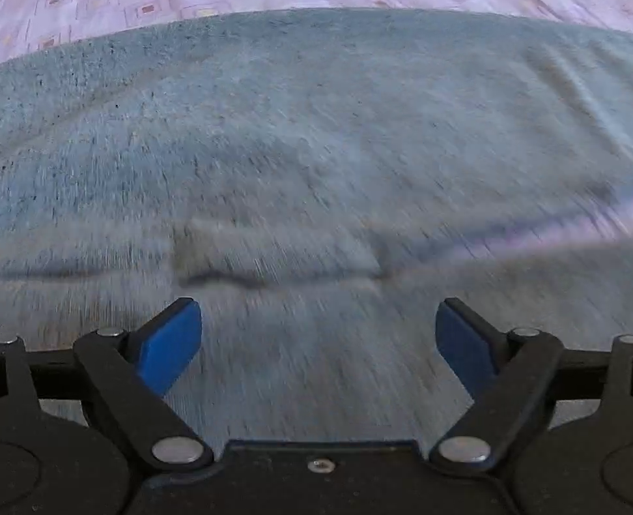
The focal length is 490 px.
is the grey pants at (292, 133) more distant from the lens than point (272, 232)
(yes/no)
yes
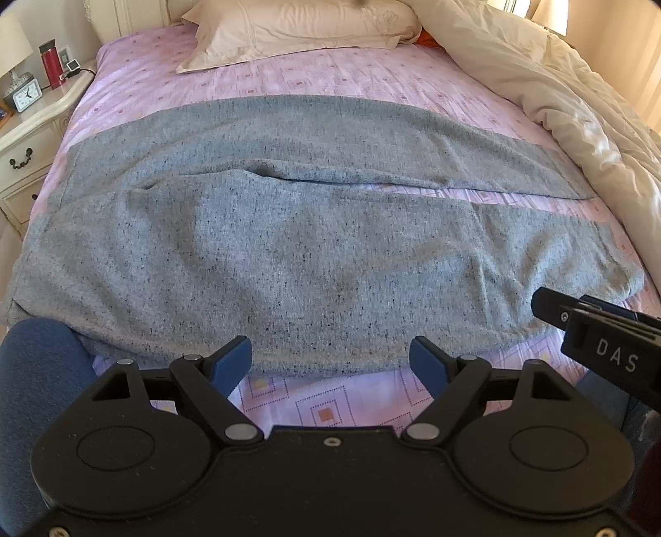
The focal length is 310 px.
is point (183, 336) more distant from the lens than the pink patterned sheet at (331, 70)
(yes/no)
no
